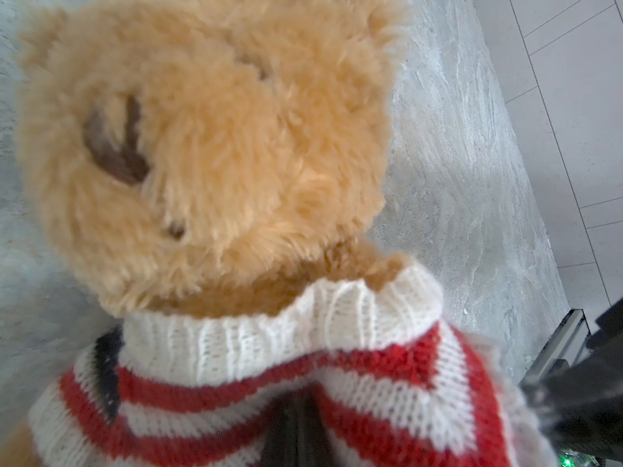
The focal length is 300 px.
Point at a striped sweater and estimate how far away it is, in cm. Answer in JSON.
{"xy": [156, 416], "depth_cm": 8.0}
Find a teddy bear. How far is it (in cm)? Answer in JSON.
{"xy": [204, 133], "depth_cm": 6.5}
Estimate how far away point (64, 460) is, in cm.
8.8
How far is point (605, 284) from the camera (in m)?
0.559
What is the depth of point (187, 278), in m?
0.074
